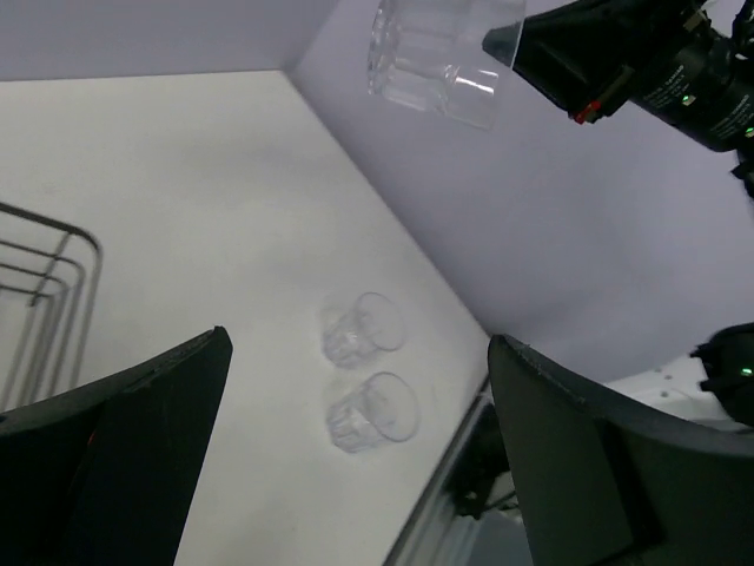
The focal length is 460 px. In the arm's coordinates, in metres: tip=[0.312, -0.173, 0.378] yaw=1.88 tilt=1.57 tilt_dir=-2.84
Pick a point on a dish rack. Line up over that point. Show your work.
Dish rack: pixel (40, 289)
Going straight down, the gripper lands at: (100, 529)
Error right in the picture ≈ -0.123 m
Error up in the picture ≈ 0.183 m
Picture right, in the arm's axes = (cos(yaw), sin(yaw)) = (cos(1.88), sin(1.88)) = (-0.304, 0.953)
Picture up, in the arm's axes = (-sin(yaw), cos(yaw)) = (-0.953, -0.304)
Move = error right × picture right + error up × picture up = -0.123 × (-0.304, 0.953) + 0.183 × (-0.953, -0.304) = (-0.137, -0.173) m
Target = tip + move = (0.312, -0.173) + (-0.137, -0.173) = (0.175, -0.346) m
Distance to move = √((-0.137)² + (-0.173)²) = 0.221 m
Lined up already (within 0.02 m)? 0.221 ≥ 0.02, so no
